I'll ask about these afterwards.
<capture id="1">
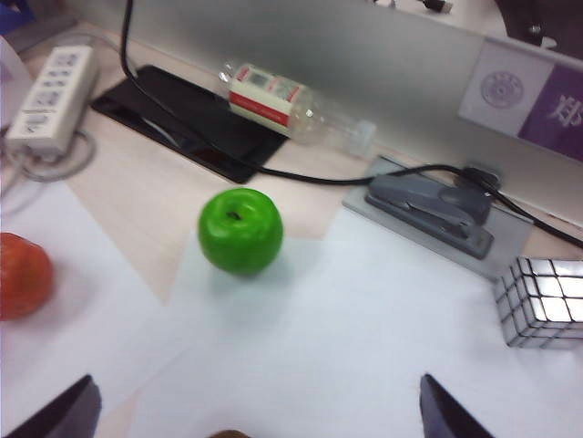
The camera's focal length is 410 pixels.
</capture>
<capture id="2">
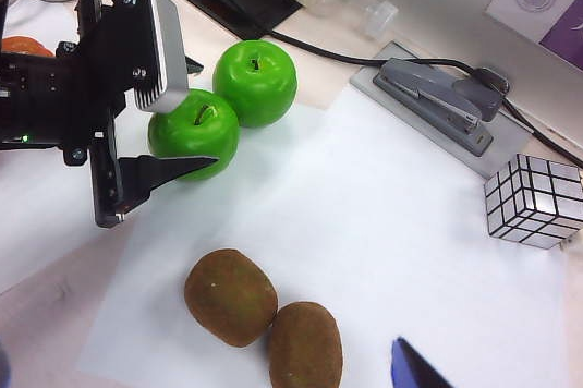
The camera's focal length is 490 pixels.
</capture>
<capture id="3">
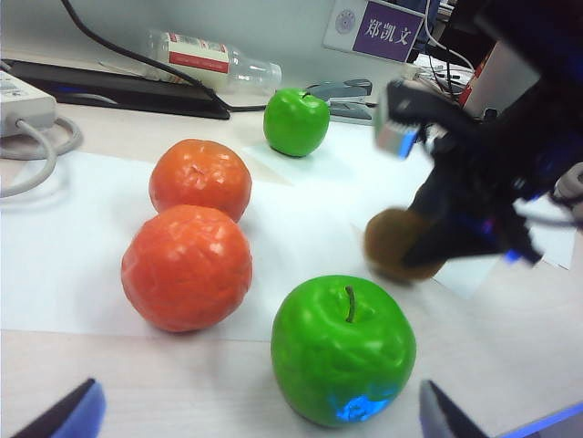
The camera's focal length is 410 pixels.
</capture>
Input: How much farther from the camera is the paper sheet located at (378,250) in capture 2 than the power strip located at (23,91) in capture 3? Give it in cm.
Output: 7.4 centimeters
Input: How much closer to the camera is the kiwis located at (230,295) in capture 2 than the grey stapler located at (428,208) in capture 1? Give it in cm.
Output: 6.8 centimeters
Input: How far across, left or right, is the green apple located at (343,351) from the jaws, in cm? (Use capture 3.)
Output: 3.0 centimeters to the right
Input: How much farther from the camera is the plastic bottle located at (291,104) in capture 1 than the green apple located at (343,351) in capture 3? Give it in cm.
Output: 27.8 centimeters
